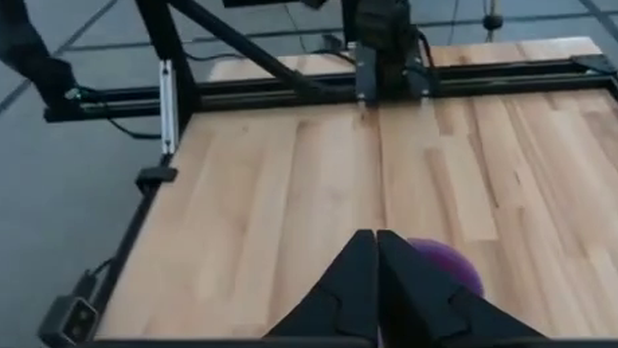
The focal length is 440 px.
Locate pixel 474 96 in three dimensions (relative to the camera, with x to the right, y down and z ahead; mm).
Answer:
(298, -140, 763)

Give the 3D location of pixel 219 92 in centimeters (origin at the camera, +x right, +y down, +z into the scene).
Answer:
(-16.8, -15.6, 84.5)

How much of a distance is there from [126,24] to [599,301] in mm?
3525

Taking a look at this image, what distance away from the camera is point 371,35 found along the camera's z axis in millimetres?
668

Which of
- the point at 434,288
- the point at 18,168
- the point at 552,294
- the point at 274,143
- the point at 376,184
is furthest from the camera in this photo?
the point at 18,168

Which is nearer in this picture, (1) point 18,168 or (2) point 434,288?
(2) point 434,288

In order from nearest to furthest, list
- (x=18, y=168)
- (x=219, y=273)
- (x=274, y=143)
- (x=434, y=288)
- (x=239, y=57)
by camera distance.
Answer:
(x=434, y=288) < (x=219, y=273) < (x=274, y=143) < (x=239, y=57) < (x=18, y=168)

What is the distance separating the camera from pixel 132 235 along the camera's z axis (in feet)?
1.994

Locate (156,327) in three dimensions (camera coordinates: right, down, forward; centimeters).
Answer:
(-16.9, 17.0, 49.7)

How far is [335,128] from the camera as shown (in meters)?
0.737

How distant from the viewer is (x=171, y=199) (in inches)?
25.65

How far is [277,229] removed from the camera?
1.921 ft

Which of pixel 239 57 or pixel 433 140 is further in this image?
pixel 239 57

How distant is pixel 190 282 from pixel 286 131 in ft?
1.027

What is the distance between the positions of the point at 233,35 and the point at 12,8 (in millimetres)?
340

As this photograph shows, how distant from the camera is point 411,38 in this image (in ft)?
2.271

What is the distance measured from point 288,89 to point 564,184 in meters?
0.490

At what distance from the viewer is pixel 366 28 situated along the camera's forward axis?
2.176ft

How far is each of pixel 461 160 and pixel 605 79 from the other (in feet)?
1.103

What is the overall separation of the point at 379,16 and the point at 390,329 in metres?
0.620

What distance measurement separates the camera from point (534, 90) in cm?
75.6

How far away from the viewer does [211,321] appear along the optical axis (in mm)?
494

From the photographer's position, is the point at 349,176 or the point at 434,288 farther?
the point at 349,176
